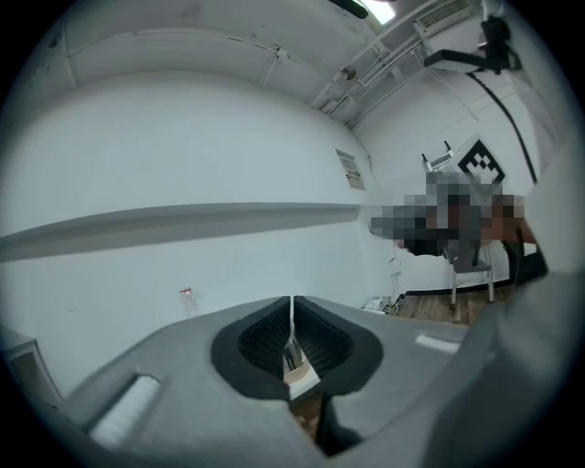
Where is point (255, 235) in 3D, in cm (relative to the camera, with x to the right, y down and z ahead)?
(-25.4, 2.5, 91.8)

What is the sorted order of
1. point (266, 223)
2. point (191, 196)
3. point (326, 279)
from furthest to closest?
point (326, 279), point (266, 223), point (191, 196)

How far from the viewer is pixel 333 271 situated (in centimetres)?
119.8

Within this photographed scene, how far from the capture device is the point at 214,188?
0.692 m

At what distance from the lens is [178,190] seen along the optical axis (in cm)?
58.5

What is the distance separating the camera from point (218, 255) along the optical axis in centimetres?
76.5

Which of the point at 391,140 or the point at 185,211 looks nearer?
the point at 185,211

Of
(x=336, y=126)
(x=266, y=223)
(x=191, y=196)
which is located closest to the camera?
(x=191, y=196)

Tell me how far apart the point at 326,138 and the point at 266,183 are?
121.7 cm

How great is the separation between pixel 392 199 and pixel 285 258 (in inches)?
69.73

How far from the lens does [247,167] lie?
2.738 feet

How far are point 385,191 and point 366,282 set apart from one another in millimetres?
1336

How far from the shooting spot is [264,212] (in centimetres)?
99.3

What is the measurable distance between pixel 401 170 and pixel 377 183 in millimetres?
418

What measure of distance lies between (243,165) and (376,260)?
174.3cm

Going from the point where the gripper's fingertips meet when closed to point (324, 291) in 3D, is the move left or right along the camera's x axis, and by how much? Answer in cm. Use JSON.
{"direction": "right", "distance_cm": 26.5}

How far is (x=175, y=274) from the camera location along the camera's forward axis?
2.002ft

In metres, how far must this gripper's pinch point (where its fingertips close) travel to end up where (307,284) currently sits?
0.996

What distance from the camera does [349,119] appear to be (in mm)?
1824

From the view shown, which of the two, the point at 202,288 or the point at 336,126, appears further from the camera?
the point at 336,126

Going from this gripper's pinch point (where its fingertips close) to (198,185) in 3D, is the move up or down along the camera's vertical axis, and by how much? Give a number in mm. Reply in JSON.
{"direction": "up", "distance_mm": 309}

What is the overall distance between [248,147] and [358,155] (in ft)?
5.771

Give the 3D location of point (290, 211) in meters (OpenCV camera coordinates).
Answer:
(-0.021, -0.165, 1.115)

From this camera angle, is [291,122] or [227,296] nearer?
[227,296]

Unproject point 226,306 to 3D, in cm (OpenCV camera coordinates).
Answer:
(-39.3, 44.3, 71.0)

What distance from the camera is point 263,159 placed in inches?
36.34

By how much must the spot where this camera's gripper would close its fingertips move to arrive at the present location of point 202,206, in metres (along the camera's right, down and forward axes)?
(-0.493, -0.191, 0.549)
